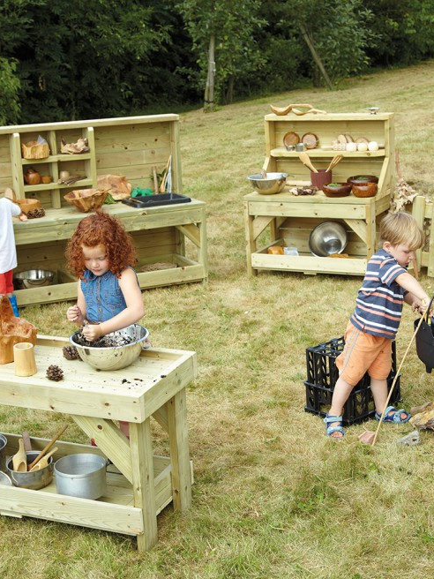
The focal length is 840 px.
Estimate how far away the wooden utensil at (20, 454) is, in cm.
493.4
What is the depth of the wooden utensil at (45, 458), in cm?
491.4
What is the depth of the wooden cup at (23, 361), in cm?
459.0
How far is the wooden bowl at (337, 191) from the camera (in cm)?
935.9
